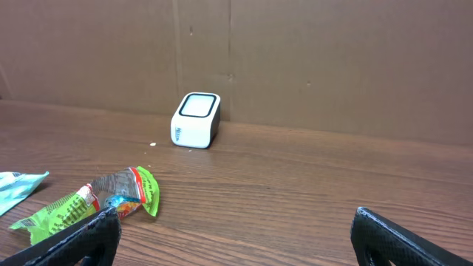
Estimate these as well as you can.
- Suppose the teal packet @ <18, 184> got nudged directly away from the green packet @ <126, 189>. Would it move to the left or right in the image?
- left
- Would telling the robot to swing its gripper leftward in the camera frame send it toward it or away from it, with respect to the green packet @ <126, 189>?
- toward it
